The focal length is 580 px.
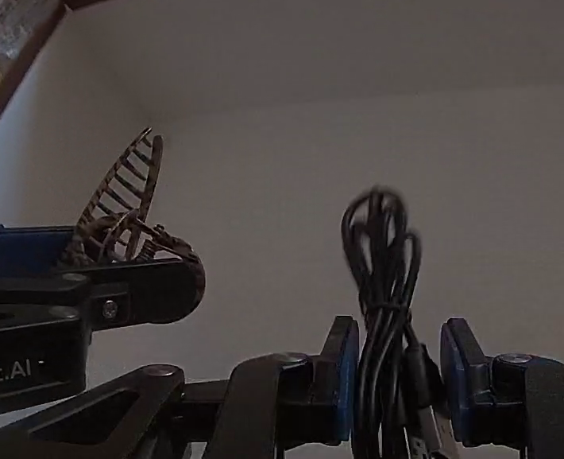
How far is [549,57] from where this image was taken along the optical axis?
27.5cm

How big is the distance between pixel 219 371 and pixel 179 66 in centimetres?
18.4

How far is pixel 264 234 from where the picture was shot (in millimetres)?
320

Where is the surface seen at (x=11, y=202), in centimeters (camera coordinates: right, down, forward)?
(-15.3, -1.3, 30.8)

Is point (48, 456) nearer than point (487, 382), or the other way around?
point (48, 456)

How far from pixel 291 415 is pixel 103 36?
31.5 centimetres

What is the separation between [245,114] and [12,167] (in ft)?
0.496

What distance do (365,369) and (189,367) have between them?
186mm

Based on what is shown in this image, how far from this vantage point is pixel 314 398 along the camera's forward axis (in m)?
0.094

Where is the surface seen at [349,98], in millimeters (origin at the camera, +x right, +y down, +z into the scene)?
(39, -78, 346)

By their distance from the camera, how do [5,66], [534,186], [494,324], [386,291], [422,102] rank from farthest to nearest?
1. [5,66]
2. [422,102]
3. [534,186]
4. [494,324]
5. [386,291]

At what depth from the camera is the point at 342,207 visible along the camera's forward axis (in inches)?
12.12

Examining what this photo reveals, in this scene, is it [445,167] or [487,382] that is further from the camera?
[445,167]

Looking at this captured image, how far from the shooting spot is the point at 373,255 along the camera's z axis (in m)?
0.142

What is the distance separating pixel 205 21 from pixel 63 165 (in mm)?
122

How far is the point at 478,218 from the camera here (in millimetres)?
272

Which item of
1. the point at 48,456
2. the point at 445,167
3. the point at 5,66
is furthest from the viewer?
the point at 5,66

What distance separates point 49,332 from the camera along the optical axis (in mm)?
118

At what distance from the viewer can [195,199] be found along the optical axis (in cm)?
35.6

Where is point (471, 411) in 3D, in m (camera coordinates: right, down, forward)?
(0.031, 0.031, 0.093)

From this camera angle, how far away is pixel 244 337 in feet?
0.955

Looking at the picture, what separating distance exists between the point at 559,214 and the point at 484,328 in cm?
6.6

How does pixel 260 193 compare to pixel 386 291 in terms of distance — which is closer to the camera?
pixel 386 291
